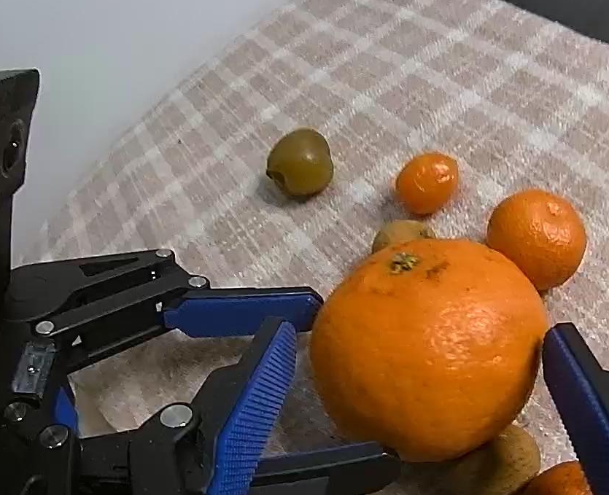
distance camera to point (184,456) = 3.0 in
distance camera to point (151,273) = 6.9 in
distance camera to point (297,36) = 12.1 in
